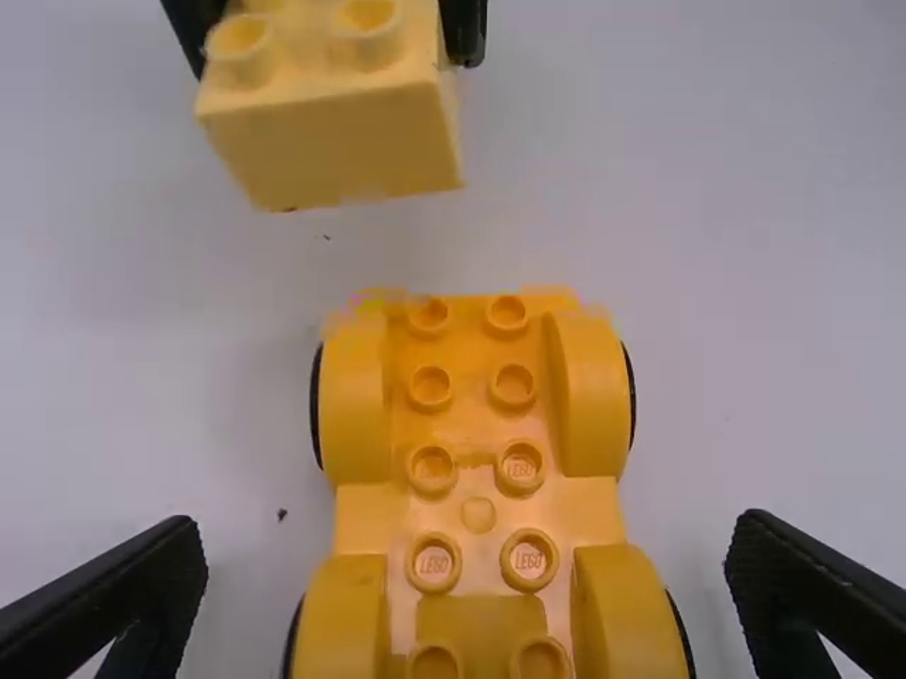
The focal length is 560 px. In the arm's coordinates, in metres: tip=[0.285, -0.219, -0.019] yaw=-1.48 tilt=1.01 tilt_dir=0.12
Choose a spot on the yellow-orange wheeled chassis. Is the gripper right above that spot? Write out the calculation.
Yellow-orange wheeled chassis: pixel (477, 488)
Going straight down, the gripper lands at: (468, 545)
Error right in the picture ≈ 0.002 m
Error up in the picture ≈ 0.010 m
Picture right, in the arm's axes = (cos(yaw), sin(yaw)) = (cos(-1.48), sin(-1.48)) = (0.091, -0.996)
Picture up, in the arm's axes = (-sin(yaw), cos(yaw)) = (0.996, 0.091)
Move = error right × picture right + error up × picture up = 0.002 × (0.091, -0.996) + 0.010 × (0.996, 0.091) = (0.010, -0.001) m
Goal = tip + move = (0.285, -0.219) + (0.010, -0.001) = (0.295, -0.220) m
Length of the move = √(0.010² + (-0.001)²) = 0.010 m
Lined up (within 0.02 m)? 0.010 < 0.02, so yes
